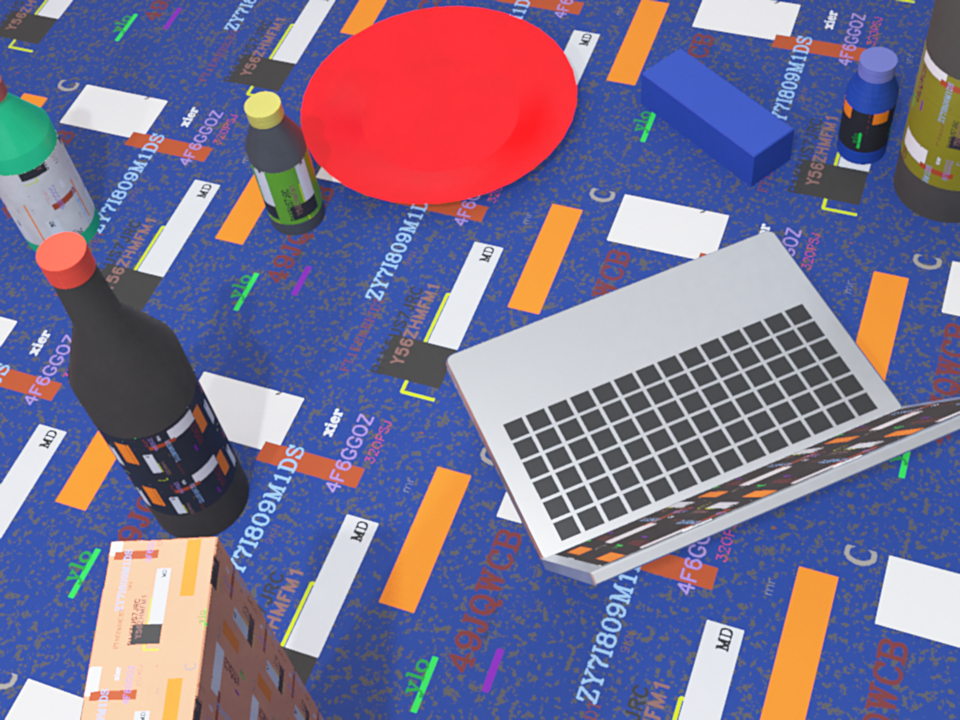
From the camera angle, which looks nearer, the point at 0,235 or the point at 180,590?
the point at 180,590

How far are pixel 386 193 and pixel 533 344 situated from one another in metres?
0.21

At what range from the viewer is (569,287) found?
1.09 meters

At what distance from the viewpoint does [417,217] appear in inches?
45.42

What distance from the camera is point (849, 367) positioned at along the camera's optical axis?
1.00 meters

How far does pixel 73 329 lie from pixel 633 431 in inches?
16.50

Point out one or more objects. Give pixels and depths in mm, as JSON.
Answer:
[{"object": "laptop", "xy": [681, 409], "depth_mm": 997}, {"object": "block", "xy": [716, 117], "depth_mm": 1132}]

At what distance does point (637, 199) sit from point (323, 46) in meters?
0.38

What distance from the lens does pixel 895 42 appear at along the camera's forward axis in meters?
1.22

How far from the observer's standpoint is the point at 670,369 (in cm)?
101.9

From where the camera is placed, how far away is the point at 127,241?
1.17 meters

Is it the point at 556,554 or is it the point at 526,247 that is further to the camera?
the point at 526,247

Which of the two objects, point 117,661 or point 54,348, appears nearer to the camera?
point 117,661

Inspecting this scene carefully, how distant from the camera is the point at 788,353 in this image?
1.02 m

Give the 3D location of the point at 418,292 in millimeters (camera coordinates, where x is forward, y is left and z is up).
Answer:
(1105, 53, 58)

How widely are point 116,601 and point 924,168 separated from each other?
0.75 meters

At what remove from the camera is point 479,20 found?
1268 millimetres

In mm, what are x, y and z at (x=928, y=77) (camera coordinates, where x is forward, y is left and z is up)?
(998, -346, 218)
